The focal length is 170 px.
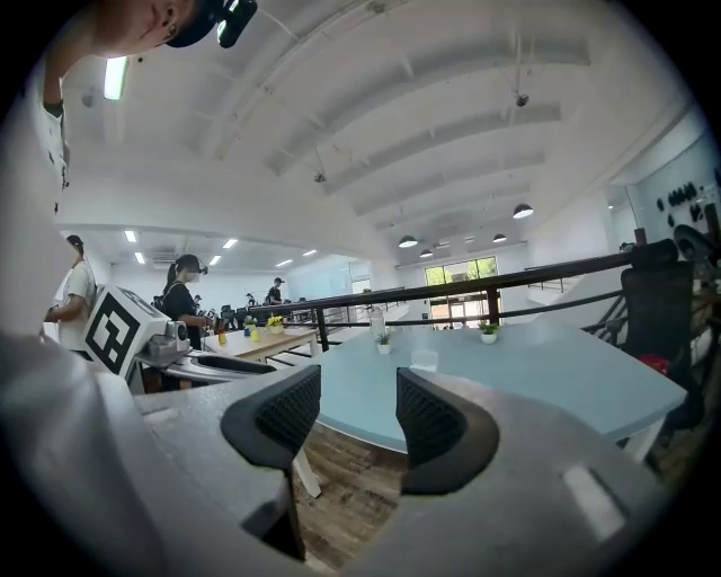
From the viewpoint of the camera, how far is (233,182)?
2309mm

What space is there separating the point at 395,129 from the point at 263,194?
2.733 metres

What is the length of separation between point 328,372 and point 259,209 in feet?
10.644

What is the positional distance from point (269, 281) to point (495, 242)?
27.400 feet

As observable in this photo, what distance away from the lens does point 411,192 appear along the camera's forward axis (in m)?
4.239

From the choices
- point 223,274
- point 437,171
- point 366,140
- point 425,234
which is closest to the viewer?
point 366,140

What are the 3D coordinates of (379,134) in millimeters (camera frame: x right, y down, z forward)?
(400, -2751, 2511)

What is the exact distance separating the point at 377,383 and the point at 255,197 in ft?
11.441

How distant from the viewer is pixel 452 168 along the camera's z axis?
3.420m

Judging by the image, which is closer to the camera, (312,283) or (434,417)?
(434,417)

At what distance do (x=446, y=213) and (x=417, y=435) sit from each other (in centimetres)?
645.6

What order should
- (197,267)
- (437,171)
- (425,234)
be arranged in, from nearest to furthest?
(197,267) < (437,171) < (425,234)

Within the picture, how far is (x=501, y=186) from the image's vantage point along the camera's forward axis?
3.585 m

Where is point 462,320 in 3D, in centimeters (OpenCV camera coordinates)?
(65.9, 22.0, 96.2)

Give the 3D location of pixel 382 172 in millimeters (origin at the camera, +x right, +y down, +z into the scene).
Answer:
(603, -2681, 3627)

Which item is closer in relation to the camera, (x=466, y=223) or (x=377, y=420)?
(x=377, y=420)

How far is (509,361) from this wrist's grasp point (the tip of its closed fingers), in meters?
0.617

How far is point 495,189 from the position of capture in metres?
3.779

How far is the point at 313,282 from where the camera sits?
6125mm

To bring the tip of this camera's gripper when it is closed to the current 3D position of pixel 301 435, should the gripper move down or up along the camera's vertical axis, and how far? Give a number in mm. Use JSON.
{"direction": "down", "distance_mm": 23}

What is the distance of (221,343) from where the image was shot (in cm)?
123.8

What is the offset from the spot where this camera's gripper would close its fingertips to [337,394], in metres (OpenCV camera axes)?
(-0.051, 0.270, 0.346)

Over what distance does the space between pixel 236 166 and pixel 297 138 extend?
122.8 cm

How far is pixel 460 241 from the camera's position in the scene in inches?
223.33

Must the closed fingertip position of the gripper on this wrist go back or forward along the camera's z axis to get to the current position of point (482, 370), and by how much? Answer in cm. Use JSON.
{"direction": "forward", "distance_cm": 31.8}

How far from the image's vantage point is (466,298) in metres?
5.899
